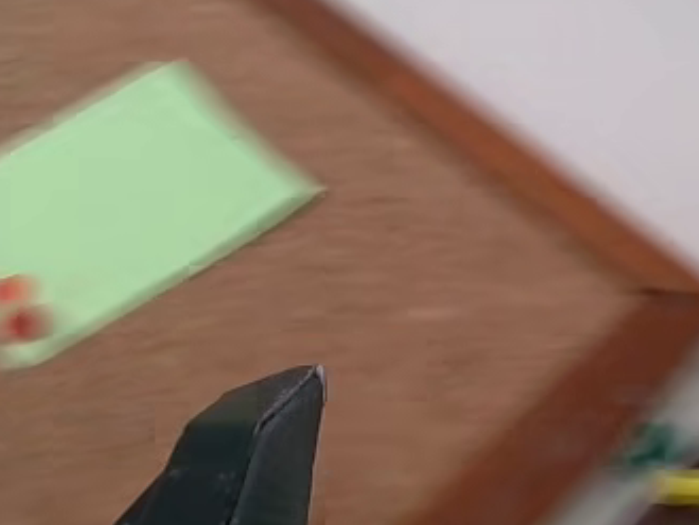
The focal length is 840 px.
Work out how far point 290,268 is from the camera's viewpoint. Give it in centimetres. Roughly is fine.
20 centimetres
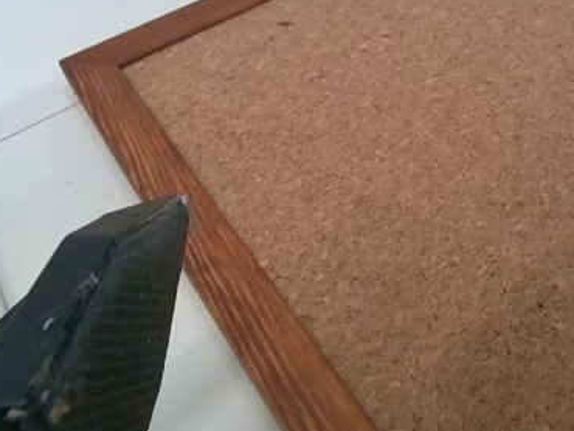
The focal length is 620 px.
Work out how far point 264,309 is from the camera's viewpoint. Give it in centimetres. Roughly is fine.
17 centimetres
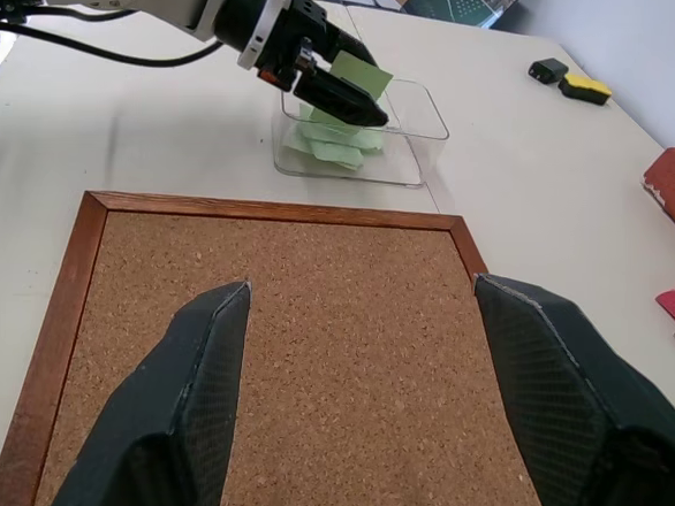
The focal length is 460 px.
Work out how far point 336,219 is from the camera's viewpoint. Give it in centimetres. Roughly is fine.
38 centimetres
